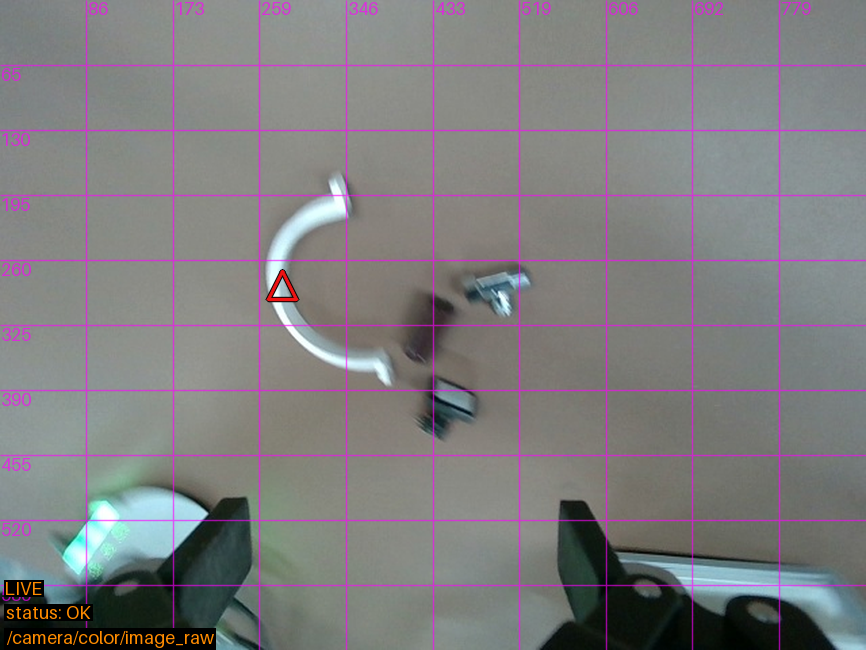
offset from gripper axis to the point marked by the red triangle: left: 5.4 in and up: 3.0 in
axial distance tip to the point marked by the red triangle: 13.2 in
